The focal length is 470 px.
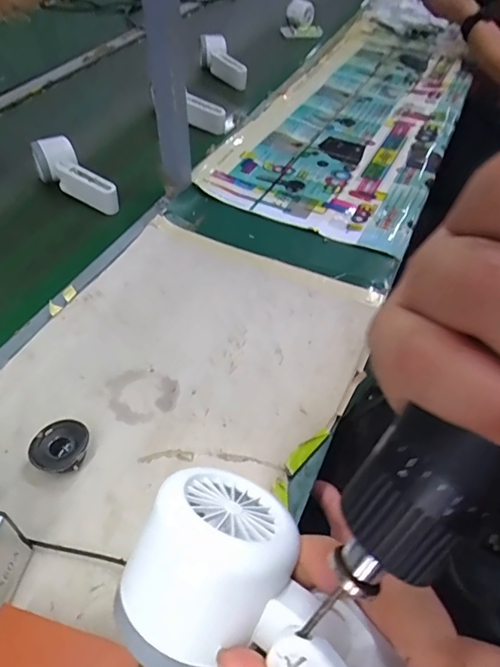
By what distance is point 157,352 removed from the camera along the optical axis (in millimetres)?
505

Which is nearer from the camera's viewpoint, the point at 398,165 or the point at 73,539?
the point at 73,539

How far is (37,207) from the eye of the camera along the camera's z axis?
714mm

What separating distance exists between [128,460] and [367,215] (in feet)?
1.584

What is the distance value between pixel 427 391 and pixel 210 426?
0.351m

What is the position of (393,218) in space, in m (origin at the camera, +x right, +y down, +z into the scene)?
(0.212, -0.169, 0.689)

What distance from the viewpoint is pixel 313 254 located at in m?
0.623

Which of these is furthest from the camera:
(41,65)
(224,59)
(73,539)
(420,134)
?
(41,65)

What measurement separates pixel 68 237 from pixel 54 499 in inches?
17.56

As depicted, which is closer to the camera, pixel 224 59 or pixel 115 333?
pixel 115 333

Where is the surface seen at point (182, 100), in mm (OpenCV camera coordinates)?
(-87, -300, 598)

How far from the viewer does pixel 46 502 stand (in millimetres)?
399

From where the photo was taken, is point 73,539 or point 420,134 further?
point 420,134

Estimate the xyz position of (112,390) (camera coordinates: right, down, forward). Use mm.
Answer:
(-140, 58, 475)

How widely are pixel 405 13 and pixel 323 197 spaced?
1.106 metres

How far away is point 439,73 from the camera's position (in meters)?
1.139

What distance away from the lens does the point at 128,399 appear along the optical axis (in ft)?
1.526

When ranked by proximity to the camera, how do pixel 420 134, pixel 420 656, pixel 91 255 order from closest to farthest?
pixel 420 656 → pixel 91 255 → pixel 420 134

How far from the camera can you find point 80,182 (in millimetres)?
677

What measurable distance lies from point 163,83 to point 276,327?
1.121 feet

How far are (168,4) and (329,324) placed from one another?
40.7 centimetres

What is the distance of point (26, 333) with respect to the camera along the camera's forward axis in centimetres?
52.0

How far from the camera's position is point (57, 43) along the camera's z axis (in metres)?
1.430
